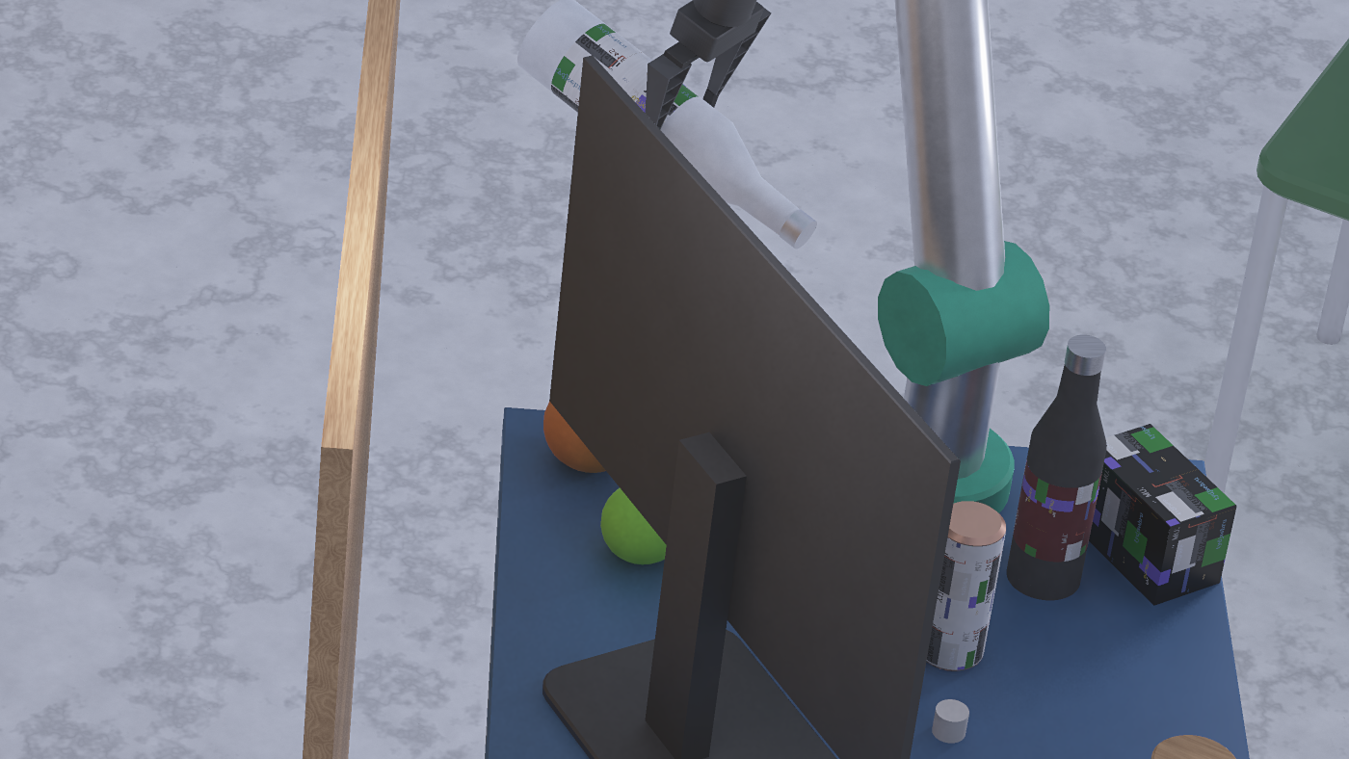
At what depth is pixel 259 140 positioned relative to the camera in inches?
207.68

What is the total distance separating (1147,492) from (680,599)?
1.523 feet

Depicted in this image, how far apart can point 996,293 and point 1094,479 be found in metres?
0.165

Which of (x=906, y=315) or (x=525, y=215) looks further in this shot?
(x=525, y=215)

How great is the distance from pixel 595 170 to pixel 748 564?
0.319m

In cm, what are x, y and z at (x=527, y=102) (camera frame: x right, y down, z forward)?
(-17.9, -33.8, 539.4)

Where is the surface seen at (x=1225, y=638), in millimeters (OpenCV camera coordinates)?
(437, 205, 3510)

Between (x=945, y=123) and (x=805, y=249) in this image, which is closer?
(x=945, y=123)

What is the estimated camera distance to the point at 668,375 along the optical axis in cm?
324.1

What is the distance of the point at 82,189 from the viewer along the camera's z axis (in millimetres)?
5160

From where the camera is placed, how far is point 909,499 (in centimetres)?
296.0

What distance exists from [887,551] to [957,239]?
52.0 cm

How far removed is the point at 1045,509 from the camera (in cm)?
347.3

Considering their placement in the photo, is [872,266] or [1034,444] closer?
[1034,444]

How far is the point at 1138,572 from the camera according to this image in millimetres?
3539

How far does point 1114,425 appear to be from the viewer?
16.357 feet

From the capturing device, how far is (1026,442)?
4.944 m
